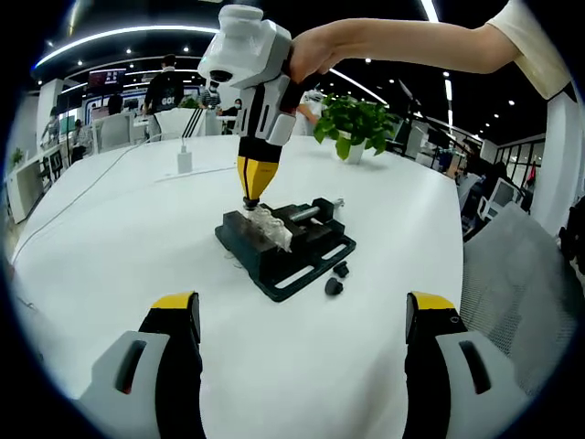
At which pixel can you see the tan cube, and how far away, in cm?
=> I can't spot any tan cube.
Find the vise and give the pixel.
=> [292, 261]
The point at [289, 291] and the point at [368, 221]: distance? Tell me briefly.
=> Around 22.7 cm, point to point.
